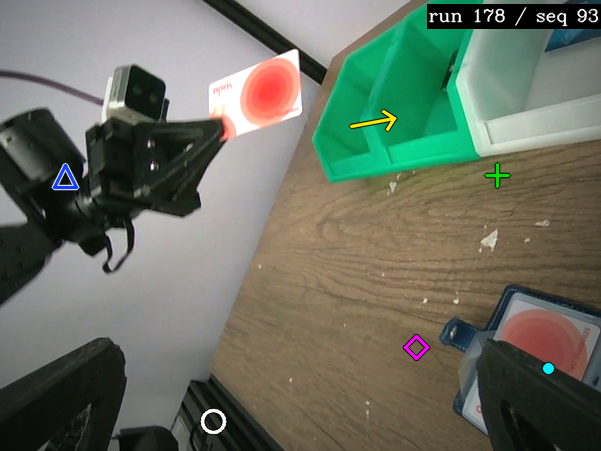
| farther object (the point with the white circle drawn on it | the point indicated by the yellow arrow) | the point with the white circle drawn on it |
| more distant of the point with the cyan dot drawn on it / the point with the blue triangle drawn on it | the point with the blue triangle drawn on it |
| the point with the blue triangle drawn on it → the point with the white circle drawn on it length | 43 centimetres |
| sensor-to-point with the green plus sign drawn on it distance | 34 centimetres |
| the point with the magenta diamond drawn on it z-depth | 34 centimetres |
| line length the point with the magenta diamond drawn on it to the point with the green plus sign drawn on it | 17 centimetres |
